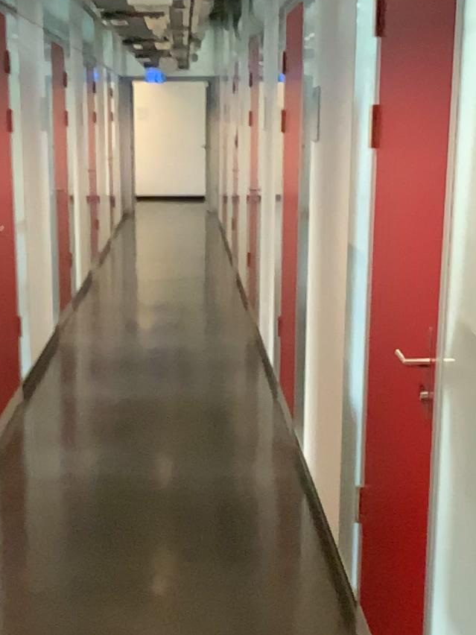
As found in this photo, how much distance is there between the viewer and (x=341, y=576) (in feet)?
12.7

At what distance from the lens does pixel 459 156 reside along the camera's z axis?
241 centimetres

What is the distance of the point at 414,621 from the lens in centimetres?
311

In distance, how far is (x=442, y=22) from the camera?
9.91 feet

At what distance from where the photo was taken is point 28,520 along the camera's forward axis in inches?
187

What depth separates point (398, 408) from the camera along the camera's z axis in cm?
326
